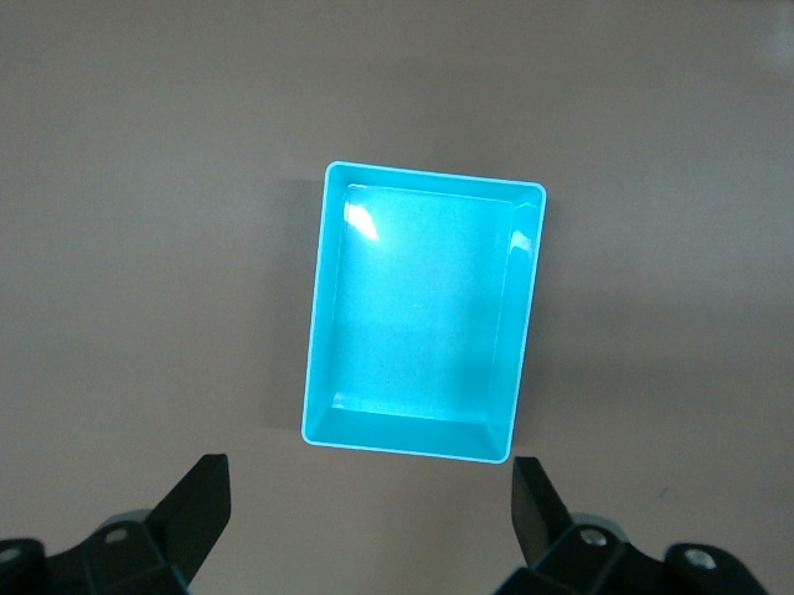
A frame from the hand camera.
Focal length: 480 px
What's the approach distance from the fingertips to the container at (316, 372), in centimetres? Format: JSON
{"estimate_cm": 40.9}

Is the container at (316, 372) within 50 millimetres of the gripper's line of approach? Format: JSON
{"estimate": false}

